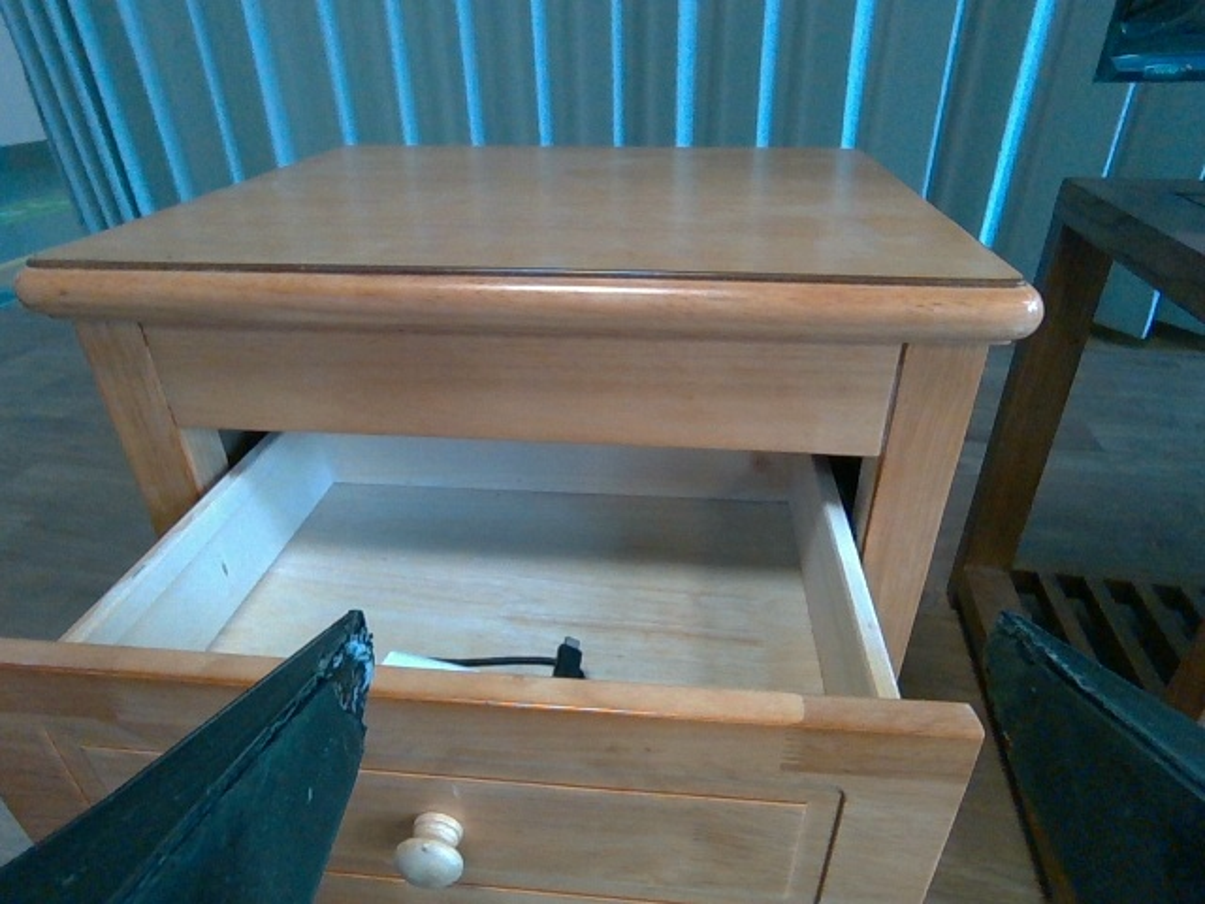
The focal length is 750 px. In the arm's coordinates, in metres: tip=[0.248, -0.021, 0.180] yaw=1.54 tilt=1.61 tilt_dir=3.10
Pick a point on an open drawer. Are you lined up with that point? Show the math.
Open drawer: at (565, 703)
Where the gripper would land if lowered vertically: below the image
Offset right in the image ≈ -0.023 m
Offset up in the image ≈ 0.099 m
Image right, in the arm's axes = (cos(yaw), sin(yaw)) = (cos(1.54), sin(1.54)) = (0.031, 1.000)
Image up, in the arm's axes = (-sin(yaw), cos(yaw)) = (-1.000, 0.031)
Move = offset right * image right + offset up * image up = -0.023 * (0.031, 1.000) + 0.099 * (-1.000, 0.031) = (-0.100, -0.020) m
Goal = tip + move = (0.248, -0.021) + (-0.100, -0.020) = (0.148, -0.041) m
Length of the move = sqrt((-0.100)^2 + (-0.020)^2) = 0.102 m
Lined up (within 0.02 m)? 0.102 >= 0.02, so no
